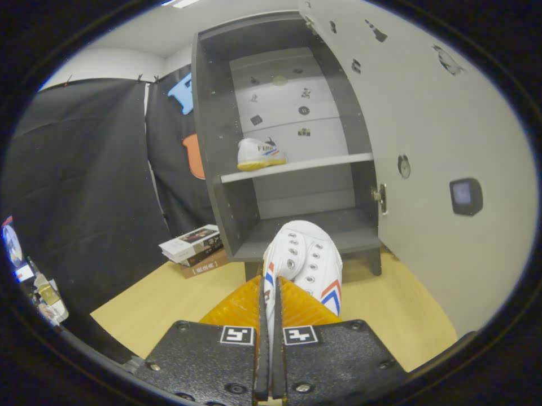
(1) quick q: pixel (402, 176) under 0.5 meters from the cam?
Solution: yes
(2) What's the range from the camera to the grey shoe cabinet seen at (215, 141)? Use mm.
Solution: 400 millimeters
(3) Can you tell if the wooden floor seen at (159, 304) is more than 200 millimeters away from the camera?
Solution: yes
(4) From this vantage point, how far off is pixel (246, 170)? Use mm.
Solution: 372 millimeters
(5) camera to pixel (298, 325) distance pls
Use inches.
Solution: 3.1 inches
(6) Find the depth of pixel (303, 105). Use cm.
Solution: 54.3 centimeters
